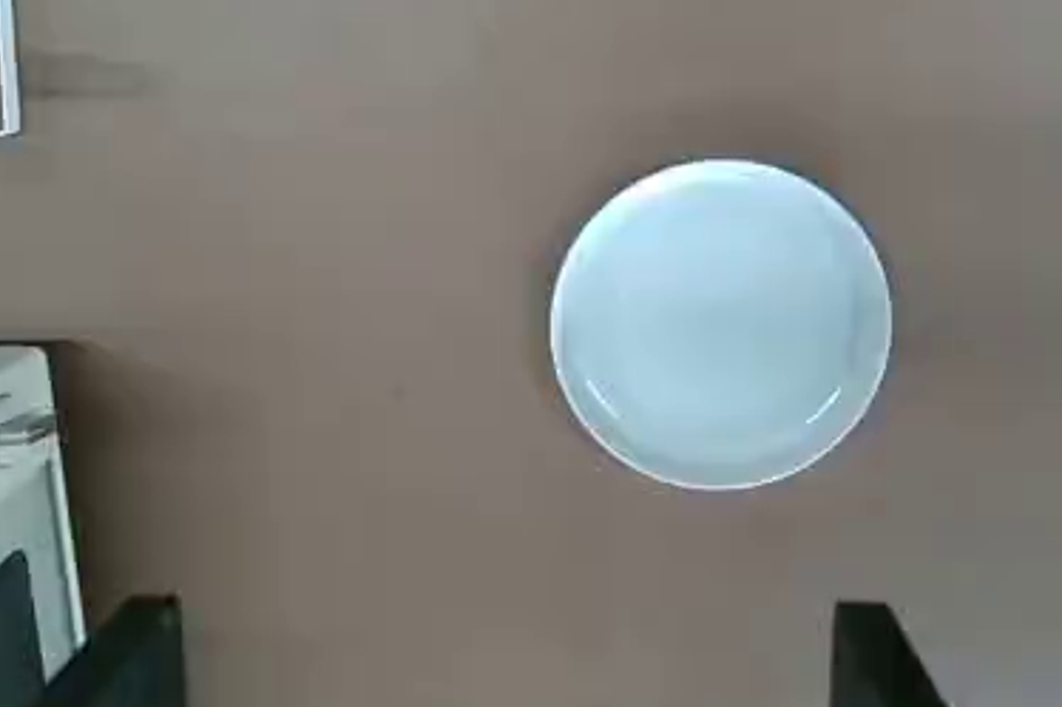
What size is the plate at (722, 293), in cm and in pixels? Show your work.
Actual size: about 18.5 cm
Edges: (552, 323), (890, 323)
Size in the image = 890 - 552 = 338 px
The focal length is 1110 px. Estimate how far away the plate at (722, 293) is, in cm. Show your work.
Depth = focal length * actual size / size in the image = 1110 * 18.5 / 338 = 60.8 cm
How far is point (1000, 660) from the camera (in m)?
0.66
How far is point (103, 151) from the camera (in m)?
0.61
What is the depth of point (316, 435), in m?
0.64
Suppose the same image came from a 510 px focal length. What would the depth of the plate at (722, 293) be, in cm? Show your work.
Depth = focal length * actual size / size in the image = 510 * 18.5 / 338 = 27.9 cm
